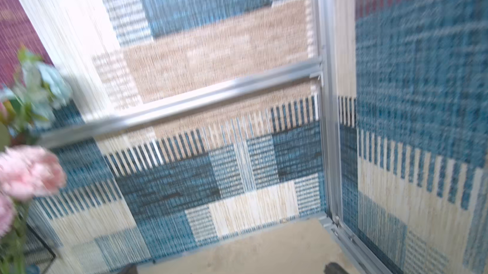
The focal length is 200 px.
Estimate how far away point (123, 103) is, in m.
0.455
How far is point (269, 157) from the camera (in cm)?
54.5
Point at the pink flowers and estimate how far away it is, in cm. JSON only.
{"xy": [25, 171], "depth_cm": 25.4}
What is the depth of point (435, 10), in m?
0.233
